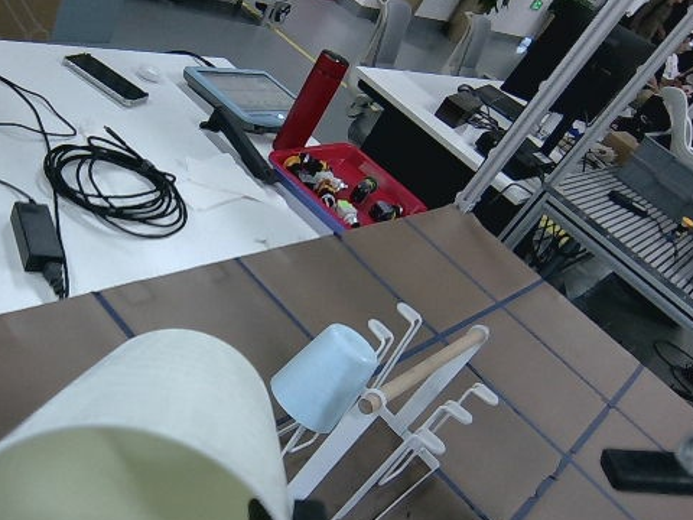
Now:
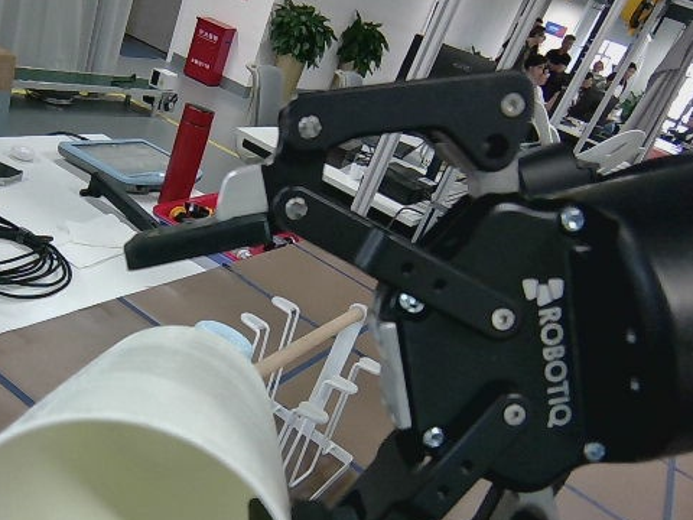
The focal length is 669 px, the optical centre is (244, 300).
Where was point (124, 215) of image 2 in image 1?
[239, 156]
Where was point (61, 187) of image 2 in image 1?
[183, 116]
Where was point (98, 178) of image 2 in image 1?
[220, 112]
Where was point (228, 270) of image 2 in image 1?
[340, 241]
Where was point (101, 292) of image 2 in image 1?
[216, 242]
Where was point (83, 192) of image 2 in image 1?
[202, 125]
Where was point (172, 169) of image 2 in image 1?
[294, 115]
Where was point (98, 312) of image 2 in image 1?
[216, 271]
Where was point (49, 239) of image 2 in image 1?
[171, 176]
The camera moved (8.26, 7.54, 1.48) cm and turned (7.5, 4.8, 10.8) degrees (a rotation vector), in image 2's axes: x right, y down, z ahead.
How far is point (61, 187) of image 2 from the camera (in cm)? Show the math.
Match in image 1: (183, 116)
Lens distortion: small
With the camera's turn undone = (183, 116) rotated by (-7.5, -4.8, -10.8) degrees = (103, 225)
Parallax in x = 103 - 61 = 42 px
Pixels from centre = 103 - 244 = -141 px
Depth = (focal length × move right - pixels from centre × move ahead) / parallax = (669 × 8.26 - (-141) × 1.48) / 42 = (5525.94 - (-208.68)) / 42 = 5734.62 / 42 = 136.5 cm
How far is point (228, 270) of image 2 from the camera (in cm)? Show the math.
Match in image 1: (340, 241)
Lens distortion: small
With the camera's turn undone = (340, 241) rotated by (-7.5, -4.8, -10.8) degrees = (279, 317)
Parallax in x = 279 - 228 = 51 px
Pixels from centre = 279 - 244 = 35 px
Depth = (focal length × move right - pixels from centre × move ahead) / parallax = (669 × 8.26 - 35 × 1.48) / 51 = (5525.94 - 51.8) / 51 = 5474.14 / 51 = 107.3 cm
